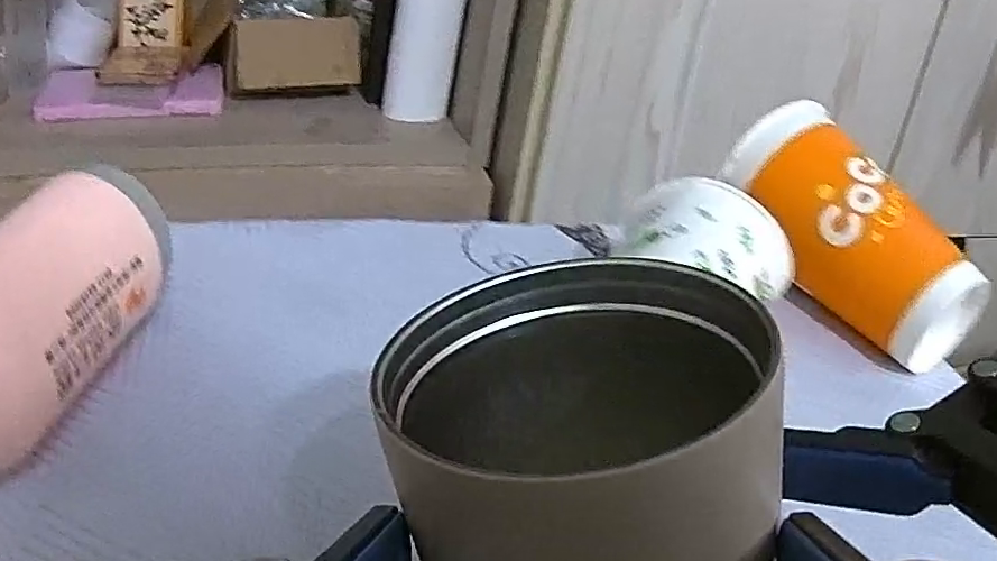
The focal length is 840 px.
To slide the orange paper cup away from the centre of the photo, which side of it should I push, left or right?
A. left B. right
A. left
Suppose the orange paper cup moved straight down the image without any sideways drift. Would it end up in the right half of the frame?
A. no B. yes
B. yes
